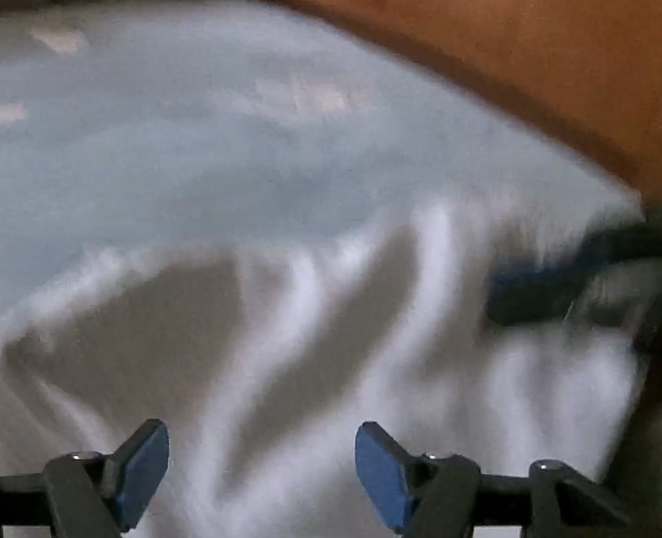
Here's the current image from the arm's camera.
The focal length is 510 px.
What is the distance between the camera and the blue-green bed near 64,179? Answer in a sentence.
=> It's 30.9cm away.
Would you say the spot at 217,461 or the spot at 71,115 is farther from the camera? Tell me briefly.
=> The spot at 71,115, I'd say.
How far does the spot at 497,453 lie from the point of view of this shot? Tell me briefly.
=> 23.6cm.
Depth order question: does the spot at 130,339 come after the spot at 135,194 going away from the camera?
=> no
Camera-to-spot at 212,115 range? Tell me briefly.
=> Roughly 45.6cm.
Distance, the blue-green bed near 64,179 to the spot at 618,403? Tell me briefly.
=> About 40.1cm, straight-line.
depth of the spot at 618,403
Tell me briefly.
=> Depth: 29.0cm.
